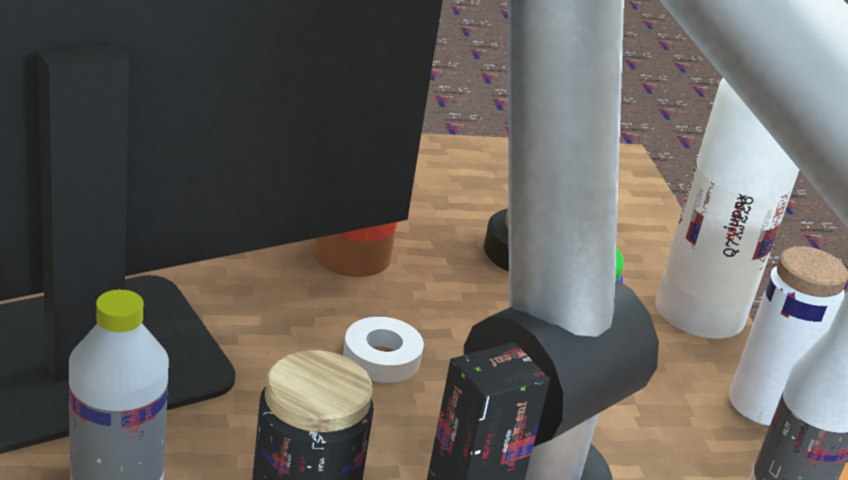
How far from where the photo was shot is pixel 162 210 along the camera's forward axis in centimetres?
96.7

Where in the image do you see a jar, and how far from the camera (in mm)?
(786,327), 1006 mm

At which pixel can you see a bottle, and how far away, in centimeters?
(726, 223), 110.0 centimeters

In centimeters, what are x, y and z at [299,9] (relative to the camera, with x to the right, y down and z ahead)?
(-9.4, -17.4, 93.5)

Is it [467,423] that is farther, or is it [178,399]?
[178,399]

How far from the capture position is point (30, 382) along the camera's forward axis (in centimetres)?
96.2

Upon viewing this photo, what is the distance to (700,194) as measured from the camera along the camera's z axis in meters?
1.110

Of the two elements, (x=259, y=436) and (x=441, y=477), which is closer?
(x=441, y=477)

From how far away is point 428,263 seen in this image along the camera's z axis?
3.946 feet

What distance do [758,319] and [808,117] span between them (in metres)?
0.439

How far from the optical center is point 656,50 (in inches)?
149.83

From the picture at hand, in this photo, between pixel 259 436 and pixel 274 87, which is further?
pixel 274 87

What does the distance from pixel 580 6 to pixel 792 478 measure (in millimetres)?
399

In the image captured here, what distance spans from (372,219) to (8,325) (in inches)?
12.50

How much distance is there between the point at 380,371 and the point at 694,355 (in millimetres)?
303

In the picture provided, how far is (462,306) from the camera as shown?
1150 mm

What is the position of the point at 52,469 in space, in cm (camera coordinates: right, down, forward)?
(-27.0, 16.7, 90.2)

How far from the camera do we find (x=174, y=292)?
108.7cm

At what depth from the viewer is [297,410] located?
81.8 centimetres
